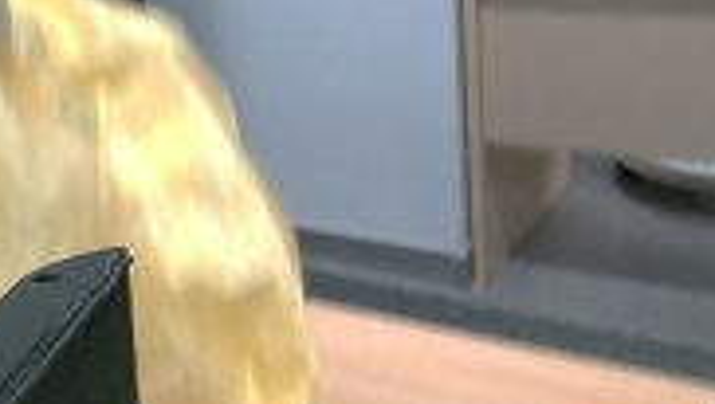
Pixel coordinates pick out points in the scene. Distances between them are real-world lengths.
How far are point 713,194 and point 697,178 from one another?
0.090m

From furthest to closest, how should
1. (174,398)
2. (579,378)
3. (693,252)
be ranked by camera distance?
(693,252) > (579,378) > (174,398)

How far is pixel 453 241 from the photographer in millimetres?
1729

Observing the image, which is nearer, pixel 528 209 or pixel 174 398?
pixel 174 398

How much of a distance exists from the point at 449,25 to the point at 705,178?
0.759 m

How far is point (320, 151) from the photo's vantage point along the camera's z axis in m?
1.812

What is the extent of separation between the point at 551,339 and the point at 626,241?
1.365 feet

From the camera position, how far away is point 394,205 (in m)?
1.771

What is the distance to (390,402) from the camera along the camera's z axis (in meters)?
0.485

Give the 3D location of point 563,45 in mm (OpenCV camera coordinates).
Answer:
(355, -269, 1480)

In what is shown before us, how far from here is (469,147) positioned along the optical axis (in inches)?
64.18

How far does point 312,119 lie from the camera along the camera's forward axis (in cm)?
179.0

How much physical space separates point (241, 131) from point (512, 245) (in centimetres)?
64.7

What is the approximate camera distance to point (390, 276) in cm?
181.6

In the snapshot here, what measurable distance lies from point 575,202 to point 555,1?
2.327 ft

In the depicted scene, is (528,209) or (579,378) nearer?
(579,378)

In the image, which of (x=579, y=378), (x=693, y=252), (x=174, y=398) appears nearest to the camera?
(x=174, y=398)

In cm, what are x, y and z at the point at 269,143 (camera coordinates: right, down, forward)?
(-19.3, -12.7, 188.0)

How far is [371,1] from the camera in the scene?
1606 mm

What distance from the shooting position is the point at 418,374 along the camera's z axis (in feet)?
1.662

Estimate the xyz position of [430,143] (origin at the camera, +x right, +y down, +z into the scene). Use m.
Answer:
(0.141, -0.113, 1.665)

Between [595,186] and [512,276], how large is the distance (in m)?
0.478
